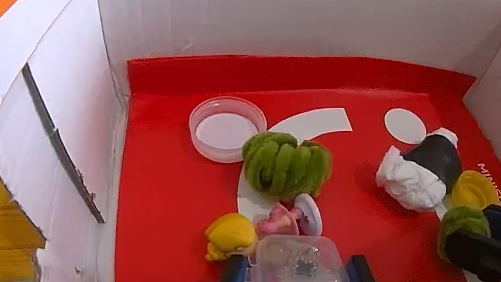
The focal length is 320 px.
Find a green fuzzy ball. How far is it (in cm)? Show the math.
Pixel: (283, 169)
Edges: (242, 153), (326, 180)
Size in the image = √((326 - 242)² + (180 - 153)²) = 88 px
Actual size ≈ 4.0 cm
Distance from the camera = focal length · actual size / size in the image = 320 · 4.0 / 88 = 14.5 cm
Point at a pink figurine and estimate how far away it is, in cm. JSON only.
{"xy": [303, 220], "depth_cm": 13.4}
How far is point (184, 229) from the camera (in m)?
0.14
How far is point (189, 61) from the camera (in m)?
0.16
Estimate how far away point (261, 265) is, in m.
0.11
